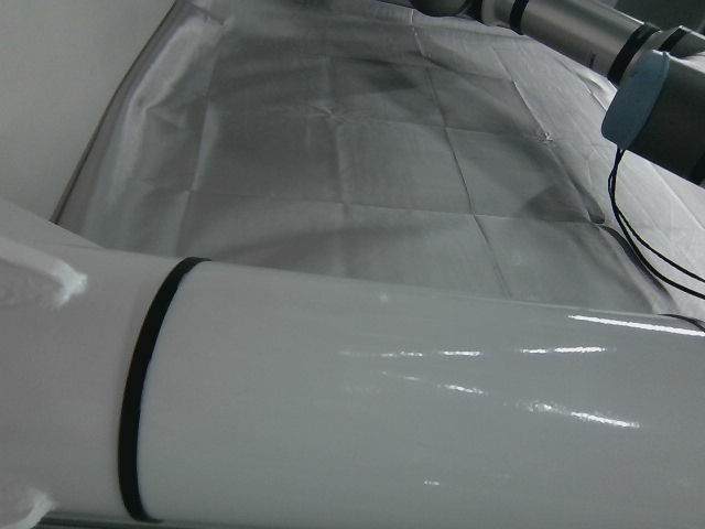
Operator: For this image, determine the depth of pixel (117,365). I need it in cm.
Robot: around 14.3cm
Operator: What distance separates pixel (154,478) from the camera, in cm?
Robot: around 14.4cm
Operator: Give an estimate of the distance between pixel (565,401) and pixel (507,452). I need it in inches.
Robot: around 0.9in
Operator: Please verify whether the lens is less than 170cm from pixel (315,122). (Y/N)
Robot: Y
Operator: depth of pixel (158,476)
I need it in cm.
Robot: around 14.3cm
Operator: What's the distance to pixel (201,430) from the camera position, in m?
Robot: around 0.143m
